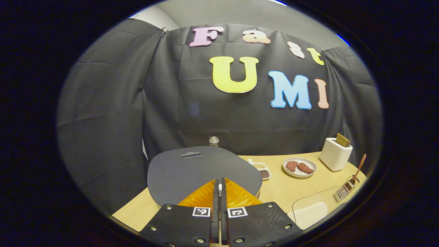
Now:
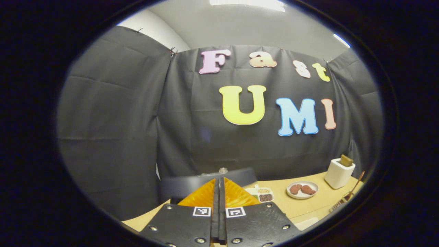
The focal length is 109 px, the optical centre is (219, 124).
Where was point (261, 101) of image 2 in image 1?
[253, 71]
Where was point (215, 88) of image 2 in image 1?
[205, 59]
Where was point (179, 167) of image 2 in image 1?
[166, 141]
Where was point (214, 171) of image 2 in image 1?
[204, 143]
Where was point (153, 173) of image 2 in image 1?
[139, 151]
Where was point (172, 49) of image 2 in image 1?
[163, 29]
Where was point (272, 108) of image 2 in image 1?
[264, 80]
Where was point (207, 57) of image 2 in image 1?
[198, 32]
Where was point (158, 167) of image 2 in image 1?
[145, 143]
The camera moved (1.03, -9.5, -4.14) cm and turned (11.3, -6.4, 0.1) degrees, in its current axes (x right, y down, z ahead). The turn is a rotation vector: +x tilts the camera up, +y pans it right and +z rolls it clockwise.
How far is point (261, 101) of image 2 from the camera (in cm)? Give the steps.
In image 1: (253, 71)
Lens distortion: too large to triangulate
Depth ≈ 75.3 cm
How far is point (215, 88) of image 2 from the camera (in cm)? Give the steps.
In image 1: (205, 59)
Lens distortion: too large to triangulate
Depth ≈ 84.3 cm
